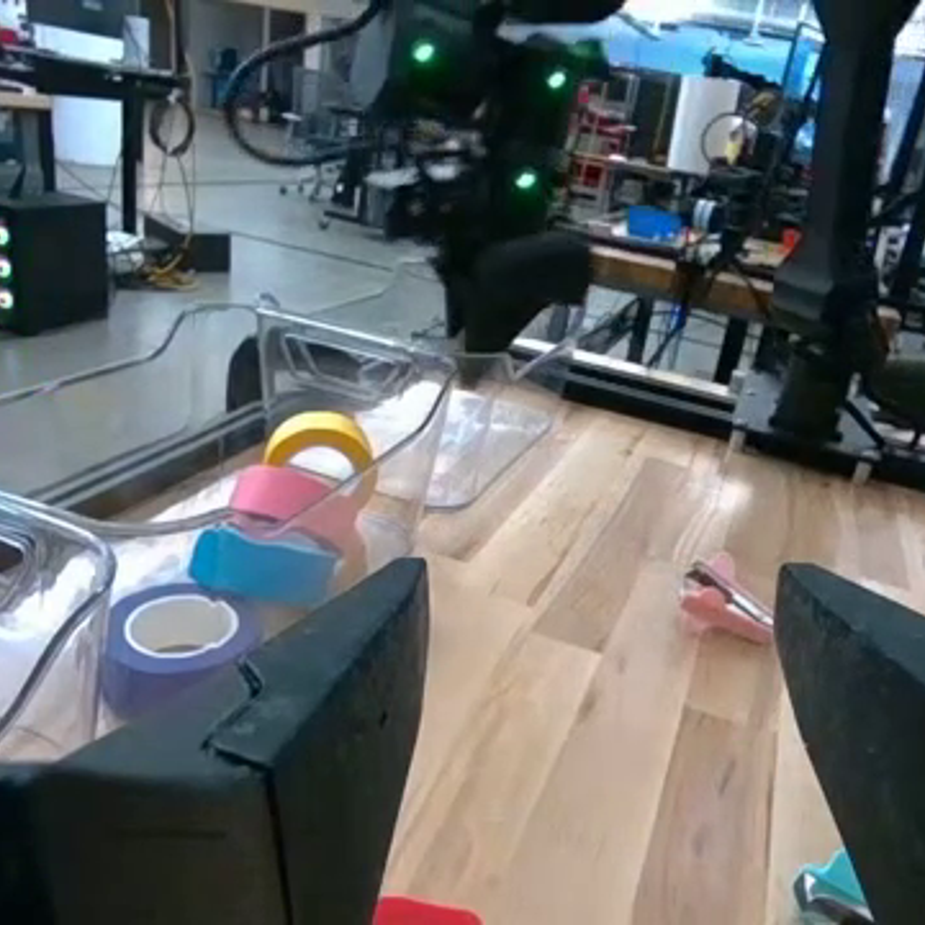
Suppose the robot spins its wrist half a turn around the camera's viewing axis. Would the blue tape roll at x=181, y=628 then appear right or left of the pink stapler remover?
Right.

Suppose the image is rotated so its right edge becomes the top edge. Would the pink stapler remover be below or above the blue tape roll?
Above.

